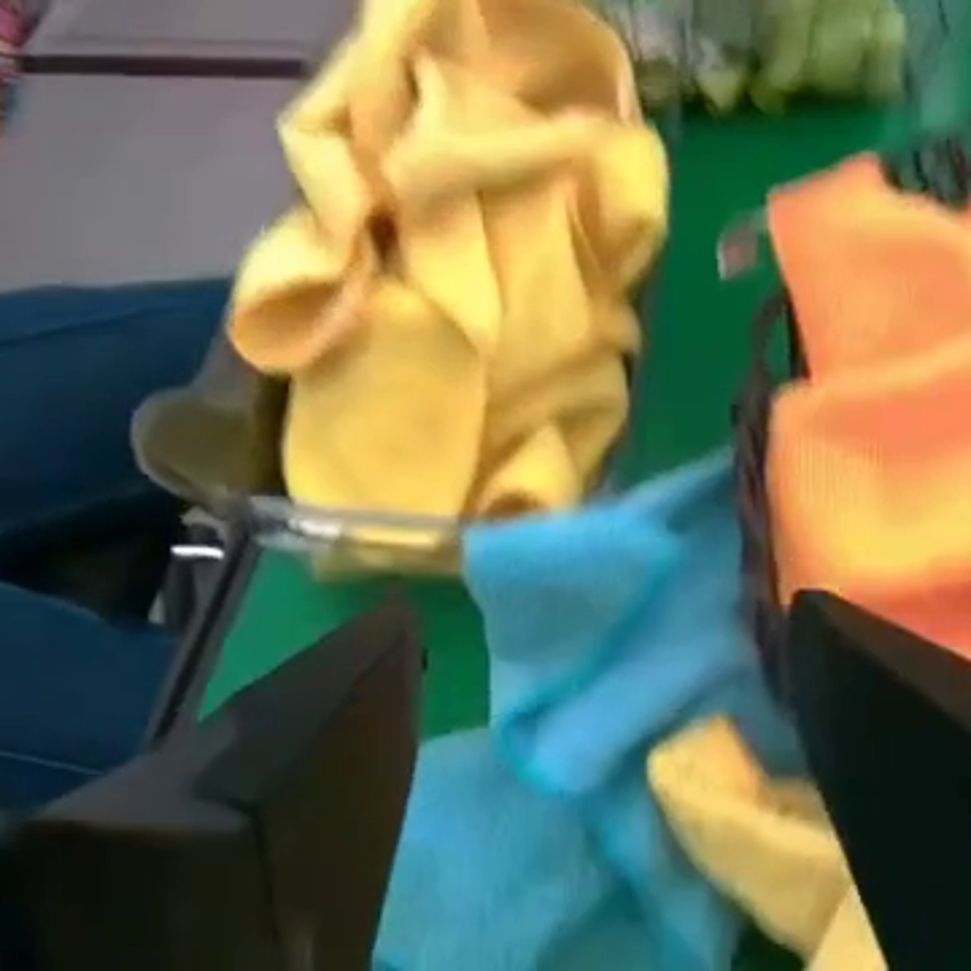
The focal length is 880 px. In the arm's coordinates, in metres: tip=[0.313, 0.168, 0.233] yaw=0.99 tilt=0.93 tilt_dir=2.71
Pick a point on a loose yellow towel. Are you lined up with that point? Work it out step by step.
Loose yellow towel: at (753, 813)
Spot straight below the gripper: (691, 860)
Error right in the picture: about 0.019 m
Error up in the picture: about 0.010 m
Picture right, in the arm's axes = (cos(yaw), sin(yaw)) = (cos(0.99), sin(0.99)) = (0.549, 0.836)
Picture up, in the arm's axes = (-sin(yaw), cos(yaw)) = (-0.836, 0.549)
Move = error right * picture right + error up * picture up = 0.019 * (0.549, 0.836) + 0.010 * (-0.836, 0.549) = (0.002, 0.021) m
New position = tip + move = (0.313, 0.168) + (0.002, 0.021) = (0.315, 0.189) m
Length of the move = sqrt(0.002^2 + 0.021^2) = 0.021 m
Lined up (within 0.02 m)? 0.021 >= 0.02, so no
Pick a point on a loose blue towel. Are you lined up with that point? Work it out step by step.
Loose blue towel: at (578, 635)
Spot straight below the gripper: (691, 860)
Error right in the picture: about -0.025 m
Error up in the picture: about 0.055 m
Picture right, in the arm's axes = (cos(yaw), sin(yaw)) = (cos(0.99), sin(0.99)) = (0.549, 0.836)
Picture up, in the arm's axes = (-sin(yaw), cos(yaw)) = (-0.836, 0.549)
Move = error right * picture right + error up * picture up = -0.025 * (0.549, 0.836) + 0.055 * (-0.836, 0.549) = (-0.060, 0.009) m
New position = tip + move = (0.313, 0.168) + (-0.060, 0.009) = (0.253, 0.177) m
Length of the move = sqrt((-0.060)^2 + 0.009^2) = 0.061 m
Lined up (within 0.02 m)? 0.061 >= 0.02, so no
